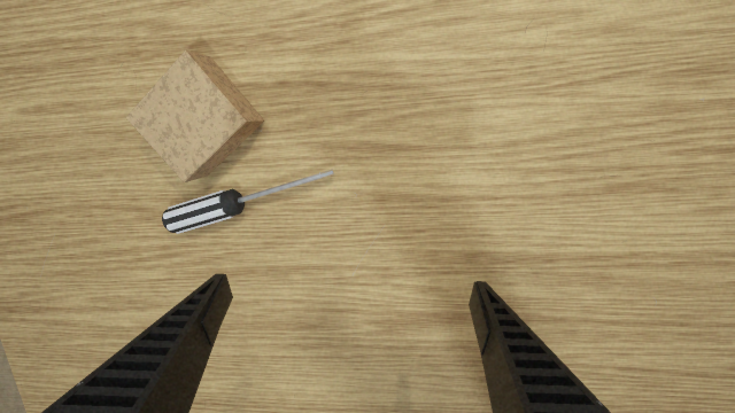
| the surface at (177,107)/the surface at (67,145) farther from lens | The surface at (67,145) |
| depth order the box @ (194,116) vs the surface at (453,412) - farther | The surface at (453,412) |
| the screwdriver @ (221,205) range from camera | 278 mm |
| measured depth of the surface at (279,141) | 281 mm |
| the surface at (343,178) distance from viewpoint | 281 mm |
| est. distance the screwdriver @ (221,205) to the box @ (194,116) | 68 mm |
